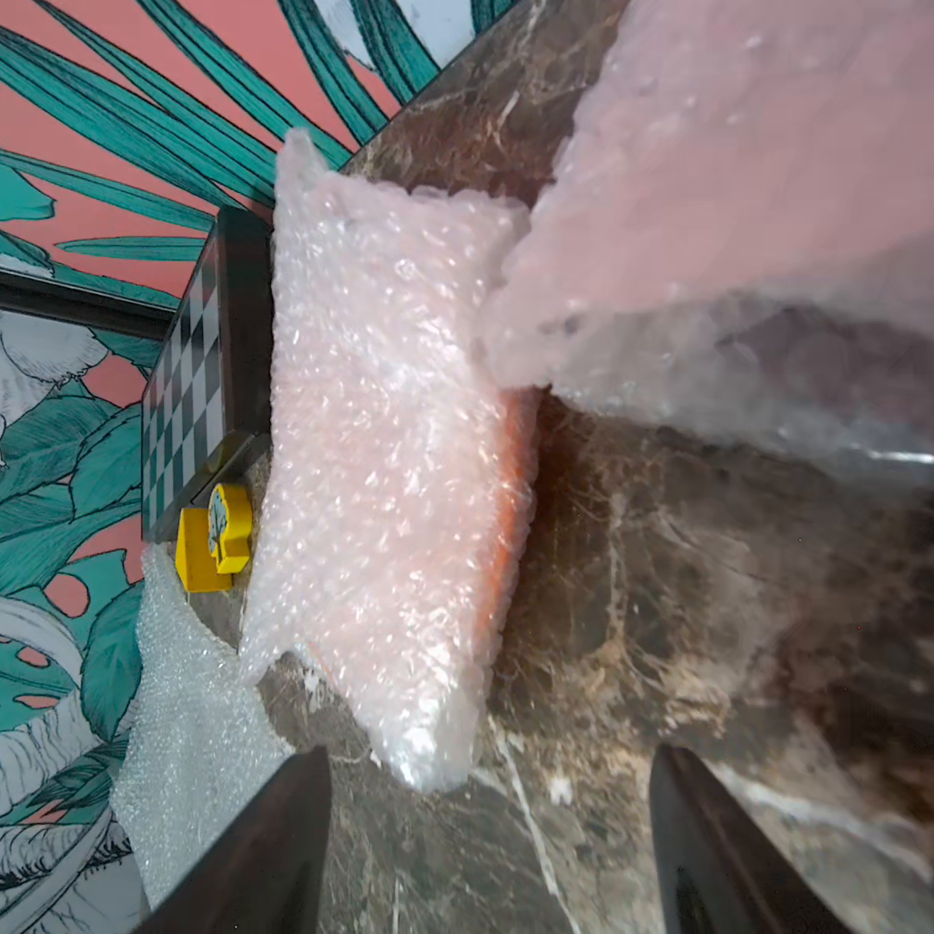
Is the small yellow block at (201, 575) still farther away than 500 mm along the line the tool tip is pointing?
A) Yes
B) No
B) No
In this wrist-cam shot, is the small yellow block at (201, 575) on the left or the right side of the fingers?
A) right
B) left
B) left
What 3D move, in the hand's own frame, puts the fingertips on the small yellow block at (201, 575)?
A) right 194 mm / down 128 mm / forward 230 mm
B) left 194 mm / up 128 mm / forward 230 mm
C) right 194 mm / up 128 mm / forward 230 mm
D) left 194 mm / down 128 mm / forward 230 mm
D) left 194 mm / down 128 mm / forward 230 mm
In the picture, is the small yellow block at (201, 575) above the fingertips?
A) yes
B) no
A) yes
